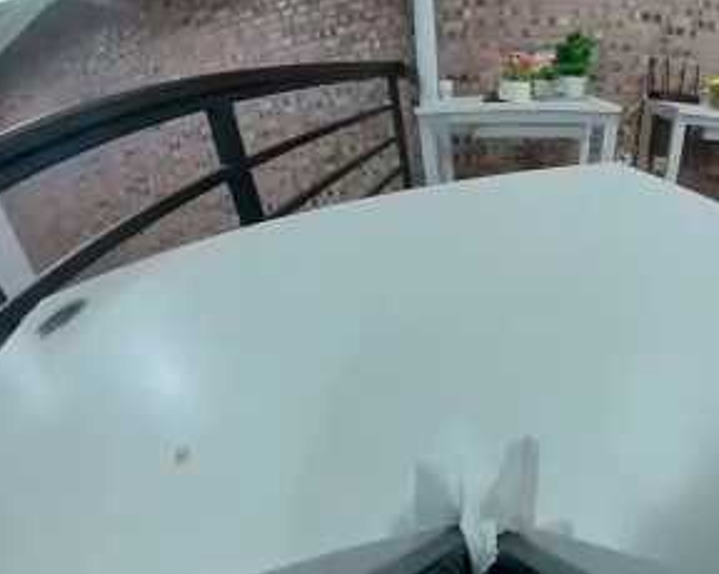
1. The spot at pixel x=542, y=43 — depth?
6.0 ft
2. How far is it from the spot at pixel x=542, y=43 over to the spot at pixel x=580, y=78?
2.4 ft
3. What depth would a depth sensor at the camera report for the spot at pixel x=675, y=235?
0.8 ft
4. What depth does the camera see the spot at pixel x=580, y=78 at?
4.3 ft
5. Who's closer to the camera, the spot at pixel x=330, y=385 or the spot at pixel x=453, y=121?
the spot at pixel x=330, y=385
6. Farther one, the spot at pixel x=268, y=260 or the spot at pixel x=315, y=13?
the spot at pixel x=315, y=13
